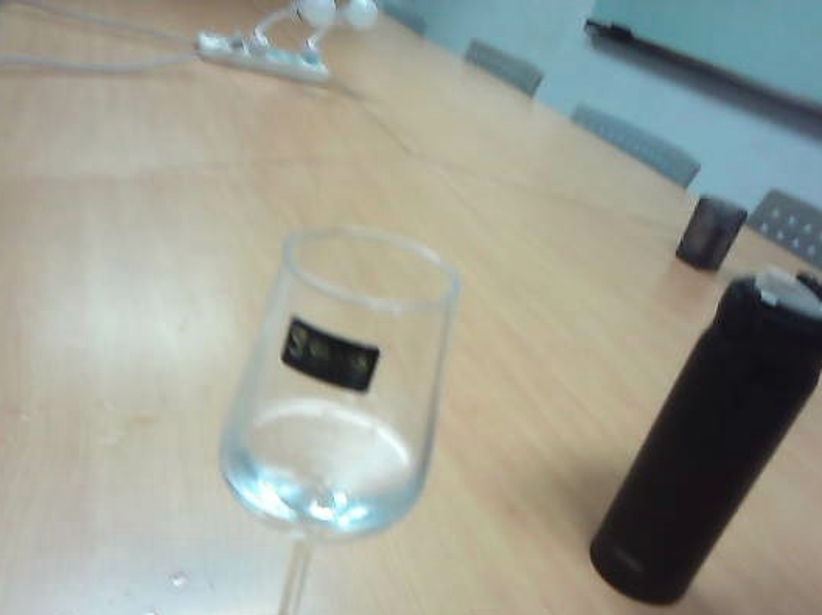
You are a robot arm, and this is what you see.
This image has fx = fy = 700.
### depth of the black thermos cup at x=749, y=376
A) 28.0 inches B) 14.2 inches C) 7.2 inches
B)

